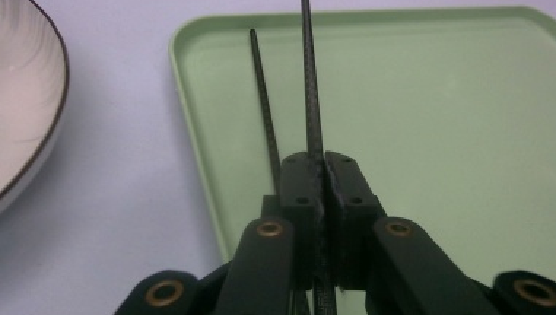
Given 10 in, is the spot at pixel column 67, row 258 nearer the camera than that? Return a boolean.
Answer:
True
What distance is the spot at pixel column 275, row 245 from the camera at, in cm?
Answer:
Close to 6.5 cm.
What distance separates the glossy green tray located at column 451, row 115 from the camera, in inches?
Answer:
Roughly 8.8 in from the viewpoint.
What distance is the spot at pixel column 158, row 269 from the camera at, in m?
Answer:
That's 0.138 m.
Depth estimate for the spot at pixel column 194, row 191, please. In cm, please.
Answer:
That's 15.9 cm.
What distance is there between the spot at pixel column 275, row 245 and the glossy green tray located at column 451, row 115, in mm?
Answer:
207 mm or so.
